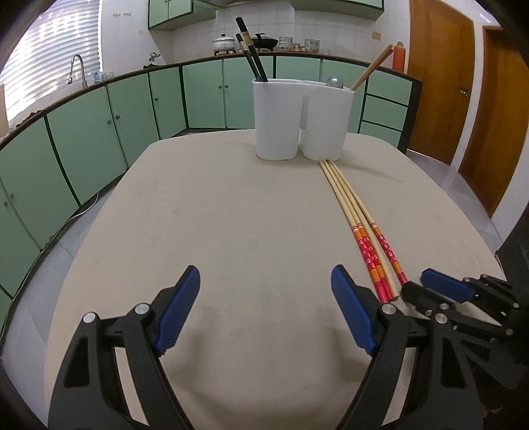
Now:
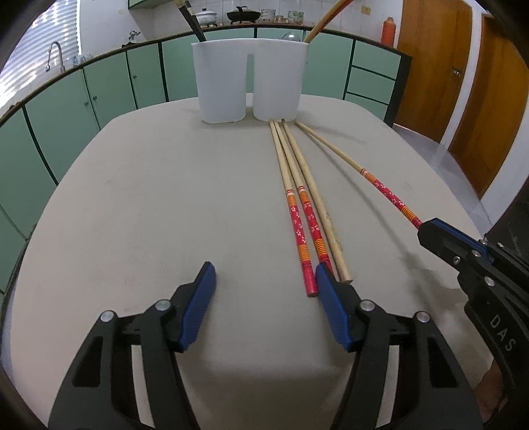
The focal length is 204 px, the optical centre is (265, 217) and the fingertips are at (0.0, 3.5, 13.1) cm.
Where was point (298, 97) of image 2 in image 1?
[343, 138]
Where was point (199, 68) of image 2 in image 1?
[262, 106]
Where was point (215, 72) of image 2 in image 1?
[276, 112]
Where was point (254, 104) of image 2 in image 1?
[303, 142]
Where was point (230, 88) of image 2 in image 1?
[286, 127]
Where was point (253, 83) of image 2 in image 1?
[306, 123]
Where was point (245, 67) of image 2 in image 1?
[300, 108]
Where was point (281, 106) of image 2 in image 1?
[329, 146]
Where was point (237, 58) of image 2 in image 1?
[295, 99]
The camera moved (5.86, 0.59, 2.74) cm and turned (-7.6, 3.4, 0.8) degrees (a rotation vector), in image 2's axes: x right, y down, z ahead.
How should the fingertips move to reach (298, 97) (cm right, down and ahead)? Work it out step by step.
Same point in image 1: (343, 138)
Lens distortion: too large to triangulate
Estimated depth ≈ 25.2 cm
Right of the camera ≈ 4.6 cm
Down from the camera ≈ -17.0 cm
Offset = (right, down, depth) - fingertips = (4.6, -17.0, 25.2) - (0.0, 3.5, 13.1) = (4.6, -20.5, 12.1) cm
Is that point where the fingertips would close? no
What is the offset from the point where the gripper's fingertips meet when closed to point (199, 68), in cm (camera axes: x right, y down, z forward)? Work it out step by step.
Same point in image 1: (262, 106)
Lens distortion: too large to triangulate
Estimated depth ≈ 19.7 cm
Right of the camera ≈ -8.3 cm
Down from the camera ≈ -18.8 cm
Offset = (right, down, depth) - fingertips = (-8.3, -18.8, 19.7) - (0.0, 3.5, 13.1) = (-8.3, -22.3, 6.6) cm
Is that point where the fingertips would close? no
